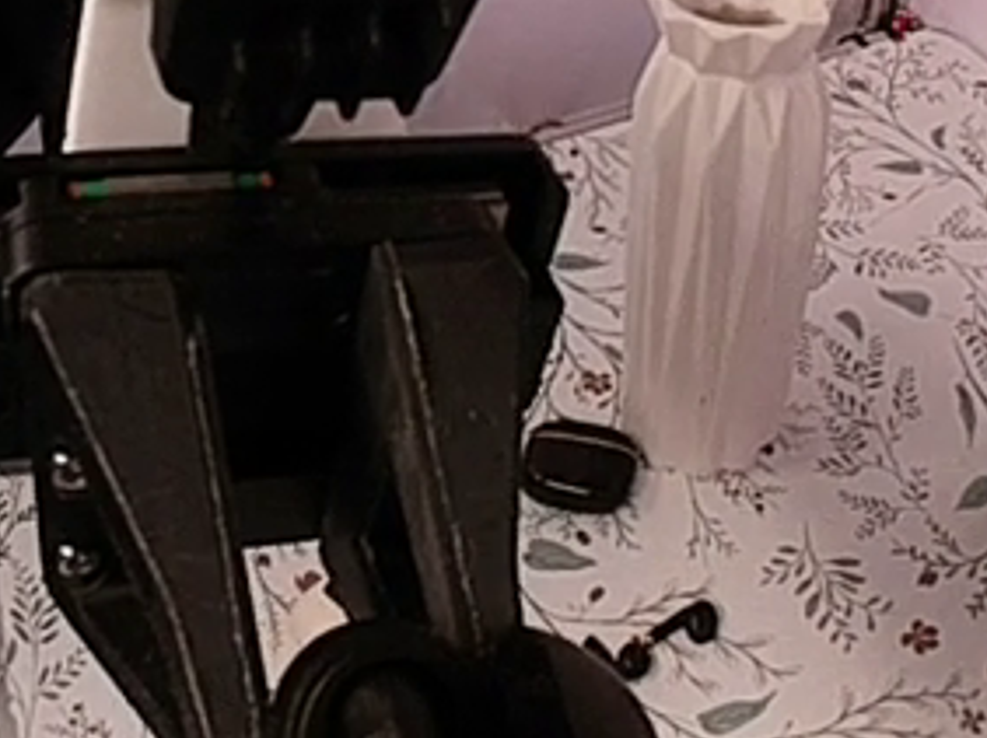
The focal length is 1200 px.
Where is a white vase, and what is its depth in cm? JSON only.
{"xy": [726, 120], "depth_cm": 41.1}
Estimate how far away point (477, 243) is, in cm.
16.7
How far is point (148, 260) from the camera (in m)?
0.155
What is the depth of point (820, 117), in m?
0.419
